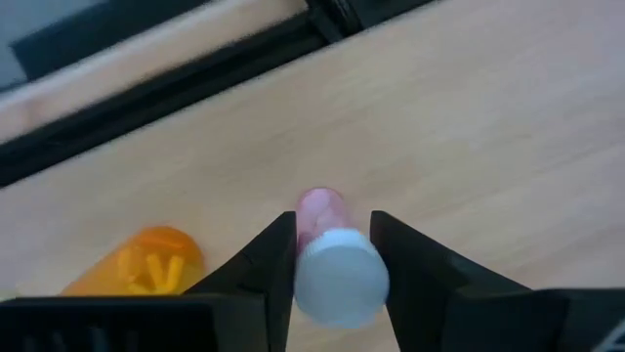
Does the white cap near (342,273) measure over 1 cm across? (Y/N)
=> Y
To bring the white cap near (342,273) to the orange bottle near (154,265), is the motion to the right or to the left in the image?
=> left
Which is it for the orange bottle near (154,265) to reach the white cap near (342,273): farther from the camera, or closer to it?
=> closer
